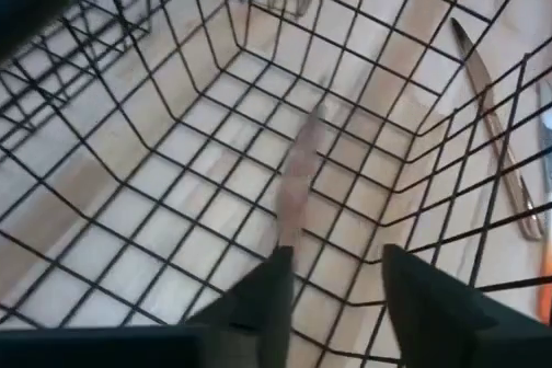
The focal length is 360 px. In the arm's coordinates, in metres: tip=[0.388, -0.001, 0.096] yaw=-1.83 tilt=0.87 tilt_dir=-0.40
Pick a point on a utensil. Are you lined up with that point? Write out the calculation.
Utensil: pixel (479, 76)
Spot straight below the gripper: (297, 325)
Error right in the image ≈ 0.160 m
Error up in the image ≈ 0.219 m
Image right, in the arm's axes = (cos(yaw), sin(yaw)) = (cos(-1.83), sin(-1.83)) = (-0.256, -0.967)
Image up, in the arm's axes = (-sin(yaw), cos(yaw)) = (0.967, -0.256)
Move = error right × image right + error up × image up = 0.160 × (-0.256, -0.967) + 0.219 × (0.967, -0.256) = (0.171, -0.211) m
Target = tip + move = (0.388, -0.001) + (0.171, -0.211) = (0.559, -0.212) m
Distance to move = √(0.171² + (-0.211)²) = 0.272 m
Lined up (within 0.02 m)? 0.272 ≥ 0.02, so no
